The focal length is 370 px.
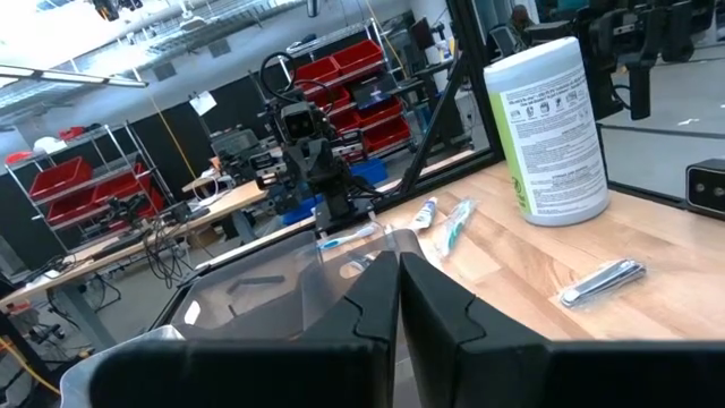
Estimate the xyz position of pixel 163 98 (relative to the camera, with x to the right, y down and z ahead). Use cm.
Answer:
(-248.6, -134.9, 448.2)

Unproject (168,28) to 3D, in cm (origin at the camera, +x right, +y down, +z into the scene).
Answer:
(-234.4, -212.1, 431.3)

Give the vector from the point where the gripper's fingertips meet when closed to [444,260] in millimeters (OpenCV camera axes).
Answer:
(96, 51, 383)

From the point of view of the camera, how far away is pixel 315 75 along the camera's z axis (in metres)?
4.208

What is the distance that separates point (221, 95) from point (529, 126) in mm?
4693

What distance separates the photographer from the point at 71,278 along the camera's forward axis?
194.8cm

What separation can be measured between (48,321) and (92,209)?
4.714 feet

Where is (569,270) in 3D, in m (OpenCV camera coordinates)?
(0.212, 0.065, 0.379)

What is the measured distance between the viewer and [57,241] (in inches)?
173.42

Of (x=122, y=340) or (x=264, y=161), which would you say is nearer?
(x=264, y=161)

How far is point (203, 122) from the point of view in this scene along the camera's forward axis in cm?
448.1

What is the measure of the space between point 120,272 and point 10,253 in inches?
59.95

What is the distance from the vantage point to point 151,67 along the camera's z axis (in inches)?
173.99

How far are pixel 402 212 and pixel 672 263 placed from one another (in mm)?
440

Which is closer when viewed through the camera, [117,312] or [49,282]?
[49,282]

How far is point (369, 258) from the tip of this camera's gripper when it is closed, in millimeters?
326

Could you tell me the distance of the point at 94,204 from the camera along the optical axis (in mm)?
4297

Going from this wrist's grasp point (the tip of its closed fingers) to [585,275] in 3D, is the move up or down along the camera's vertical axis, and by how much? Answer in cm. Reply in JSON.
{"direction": "down", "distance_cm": 4.9}

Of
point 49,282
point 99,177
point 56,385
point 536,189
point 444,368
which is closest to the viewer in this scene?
point 444,368

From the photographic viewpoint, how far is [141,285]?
3933 millimetres

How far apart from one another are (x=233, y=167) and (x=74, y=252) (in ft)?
3.930

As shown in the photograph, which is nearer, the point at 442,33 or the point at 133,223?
the point at 133,223

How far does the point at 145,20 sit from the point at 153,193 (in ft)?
6.324

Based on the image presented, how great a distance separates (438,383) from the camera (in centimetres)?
7.0

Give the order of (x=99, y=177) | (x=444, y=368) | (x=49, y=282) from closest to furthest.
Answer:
(x=444, y=368), (x=49, y=282), (x=99, y=177)

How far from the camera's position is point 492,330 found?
6.1 cm

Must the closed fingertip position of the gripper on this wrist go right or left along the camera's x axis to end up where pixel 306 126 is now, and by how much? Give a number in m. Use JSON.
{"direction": "left", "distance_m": 0.104}
